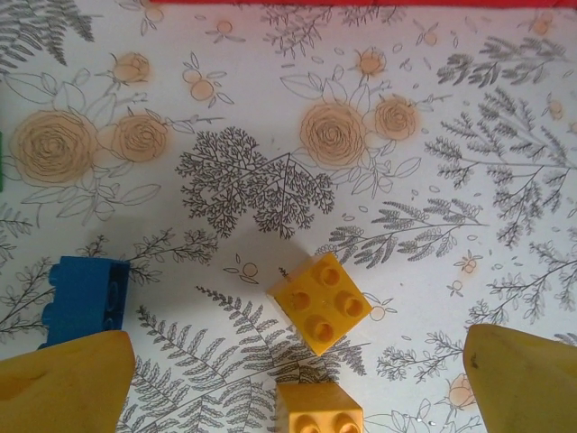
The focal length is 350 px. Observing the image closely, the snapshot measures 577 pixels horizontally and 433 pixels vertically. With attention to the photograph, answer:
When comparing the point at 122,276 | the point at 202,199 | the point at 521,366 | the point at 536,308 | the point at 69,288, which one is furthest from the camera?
the point at 536,308

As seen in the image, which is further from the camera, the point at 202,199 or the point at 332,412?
the point at 202,199

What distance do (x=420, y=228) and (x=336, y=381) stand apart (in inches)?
3.82

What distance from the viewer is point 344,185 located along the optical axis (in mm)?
201

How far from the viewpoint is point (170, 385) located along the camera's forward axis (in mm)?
168

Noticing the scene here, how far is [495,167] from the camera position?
22.2 cm

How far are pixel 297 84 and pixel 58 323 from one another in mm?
168

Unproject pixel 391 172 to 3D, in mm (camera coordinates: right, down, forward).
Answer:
(59, -26, 208)

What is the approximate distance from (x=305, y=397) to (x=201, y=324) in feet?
0.199

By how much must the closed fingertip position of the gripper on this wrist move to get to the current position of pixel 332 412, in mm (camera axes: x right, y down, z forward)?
(15, 45, 48)

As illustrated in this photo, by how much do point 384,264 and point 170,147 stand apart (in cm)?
13.3

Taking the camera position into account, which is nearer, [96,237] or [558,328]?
[96,237]

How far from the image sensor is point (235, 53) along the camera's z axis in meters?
0.202

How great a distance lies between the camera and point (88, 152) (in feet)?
0.586

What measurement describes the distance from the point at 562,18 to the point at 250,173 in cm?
25.6

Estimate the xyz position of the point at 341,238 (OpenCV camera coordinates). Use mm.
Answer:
(28, 12, 195)

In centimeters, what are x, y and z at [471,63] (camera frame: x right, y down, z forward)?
(11.9, -10.2, 23.1)

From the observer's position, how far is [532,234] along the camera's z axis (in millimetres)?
218

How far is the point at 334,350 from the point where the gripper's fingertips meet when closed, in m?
0.100

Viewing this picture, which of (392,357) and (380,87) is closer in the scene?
(392,357)

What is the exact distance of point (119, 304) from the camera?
16.3 centimetres

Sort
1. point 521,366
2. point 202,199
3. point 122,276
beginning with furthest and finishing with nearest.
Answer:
point 202,199, point 122,276, point 521,366

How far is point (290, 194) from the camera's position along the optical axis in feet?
0.638

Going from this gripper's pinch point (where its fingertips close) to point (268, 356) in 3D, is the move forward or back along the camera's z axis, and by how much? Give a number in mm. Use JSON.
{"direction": "forward", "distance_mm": 84}

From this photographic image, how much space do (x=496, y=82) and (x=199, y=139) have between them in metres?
0.198

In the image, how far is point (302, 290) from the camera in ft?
0.473

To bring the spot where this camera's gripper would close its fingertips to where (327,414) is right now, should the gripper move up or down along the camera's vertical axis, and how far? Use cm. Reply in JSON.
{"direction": "down", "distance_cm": 4.5}
